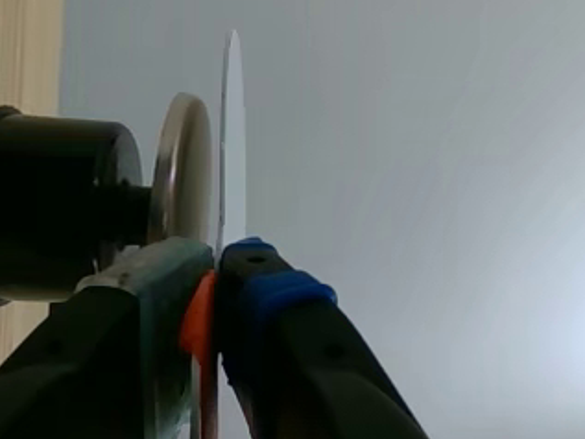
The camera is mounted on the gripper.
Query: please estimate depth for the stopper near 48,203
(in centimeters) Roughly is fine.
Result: 14 cm.
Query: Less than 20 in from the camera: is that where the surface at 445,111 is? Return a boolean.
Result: False
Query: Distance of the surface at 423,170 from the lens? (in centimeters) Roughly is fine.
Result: 131 cm.
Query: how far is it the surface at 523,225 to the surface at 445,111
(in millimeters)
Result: 370 mm.
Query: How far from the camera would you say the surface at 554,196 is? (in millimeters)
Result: 1372 mm.
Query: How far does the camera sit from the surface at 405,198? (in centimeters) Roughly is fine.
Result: 137 cm.
